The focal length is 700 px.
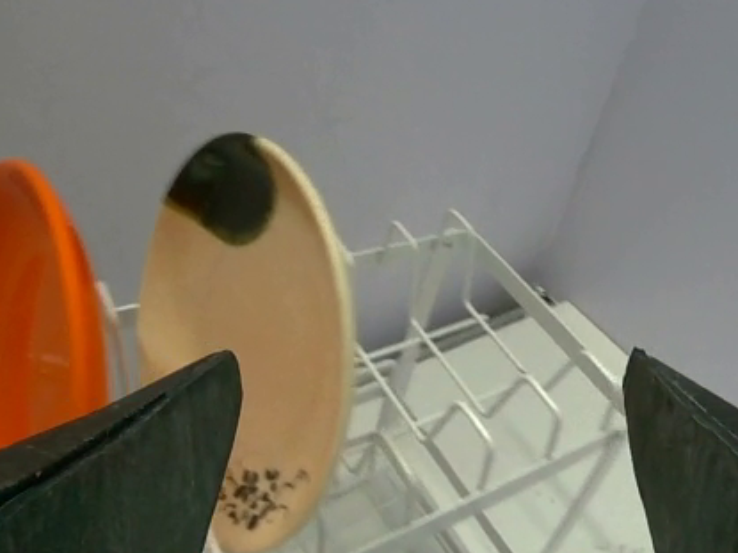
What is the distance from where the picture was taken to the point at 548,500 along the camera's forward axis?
0.564 m

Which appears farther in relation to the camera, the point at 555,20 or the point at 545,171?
the point at 545,171

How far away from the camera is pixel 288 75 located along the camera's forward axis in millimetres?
437

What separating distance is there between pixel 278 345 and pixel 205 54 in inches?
8.36

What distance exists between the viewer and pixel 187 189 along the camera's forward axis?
287 millimetres

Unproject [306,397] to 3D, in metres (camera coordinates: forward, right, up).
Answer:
(0.239, -0.021, -0.041)

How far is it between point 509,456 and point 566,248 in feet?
0.839

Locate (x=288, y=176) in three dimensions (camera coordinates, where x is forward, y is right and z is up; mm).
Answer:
(233, -26, 32)

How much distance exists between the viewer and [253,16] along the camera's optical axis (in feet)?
1.310

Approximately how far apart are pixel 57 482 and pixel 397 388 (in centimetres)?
43.7

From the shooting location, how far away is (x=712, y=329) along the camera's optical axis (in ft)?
1.996

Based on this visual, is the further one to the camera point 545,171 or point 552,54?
point 545,171

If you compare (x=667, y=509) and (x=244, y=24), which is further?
(x=244, y=24)

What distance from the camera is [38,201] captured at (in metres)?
0.211

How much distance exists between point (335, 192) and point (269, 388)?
0.281 metres

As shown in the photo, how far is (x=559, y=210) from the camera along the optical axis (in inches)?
28.42

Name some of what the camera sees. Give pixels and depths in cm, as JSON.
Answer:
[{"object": "orange plate", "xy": [13, 315], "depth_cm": 26.5}]

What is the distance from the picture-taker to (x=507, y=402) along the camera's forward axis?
2.093 ft
